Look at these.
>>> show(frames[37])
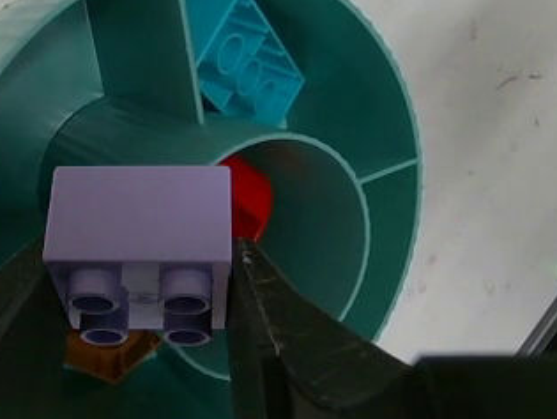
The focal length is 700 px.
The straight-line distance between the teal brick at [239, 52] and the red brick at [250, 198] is 1.8 inches.
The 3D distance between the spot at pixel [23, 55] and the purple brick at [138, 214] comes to 4.7 inches.
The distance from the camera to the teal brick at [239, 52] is 8.3 inches.
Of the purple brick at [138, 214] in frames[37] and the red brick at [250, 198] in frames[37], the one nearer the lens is the purple brick.
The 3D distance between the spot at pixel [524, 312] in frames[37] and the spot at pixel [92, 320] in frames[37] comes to 14.4 inches.
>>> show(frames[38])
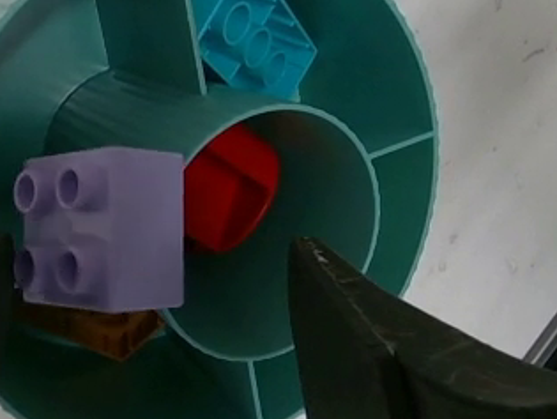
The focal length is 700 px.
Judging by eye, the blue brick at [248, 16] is 8.0 inches from the camera.
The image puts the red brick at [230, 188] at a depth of 7.7 inches.
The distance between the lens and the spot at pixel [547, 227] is 16.4 inches.
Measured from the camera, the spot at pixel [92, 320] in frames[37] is 5.1 inches away.
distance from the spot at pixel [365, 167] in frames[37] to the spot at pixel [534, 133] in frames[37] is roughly 8.7 inches
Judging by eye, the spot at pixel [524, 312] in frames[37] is 17.6 inches from the camera.
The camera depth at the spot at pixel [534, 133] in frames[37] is 16.2 inches.
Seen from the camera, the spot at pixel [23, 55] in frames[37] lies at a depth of 8.3 inches.
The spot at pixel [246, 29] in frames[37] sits 8.6 inches from the camera.
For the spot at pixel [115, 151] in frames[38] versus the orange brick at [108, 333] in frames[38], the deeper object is the orange brick at [108, 333] in frames[38].
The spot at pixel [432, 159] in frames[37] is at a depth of 14.6 inches.
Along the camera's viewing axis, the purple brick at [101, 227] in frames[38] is 5.1 inches out.
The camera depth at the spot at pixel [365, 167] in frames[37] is 8.9 inches.
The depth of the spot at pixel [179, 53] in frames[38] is 6.8 inches.
